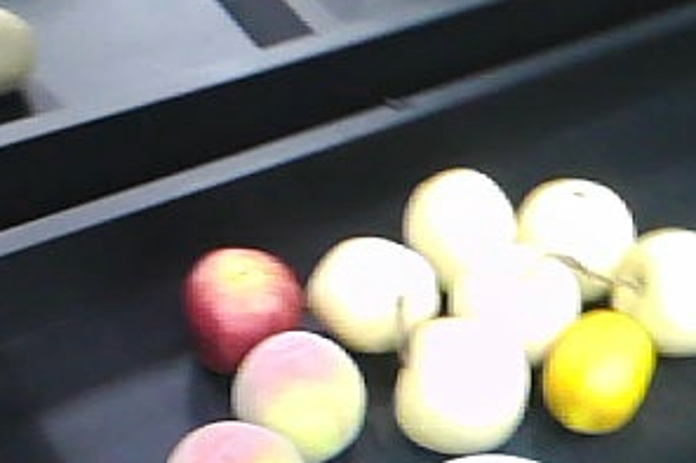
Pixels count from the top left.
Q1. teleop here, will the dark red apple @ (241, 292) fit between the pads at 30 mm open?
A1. no

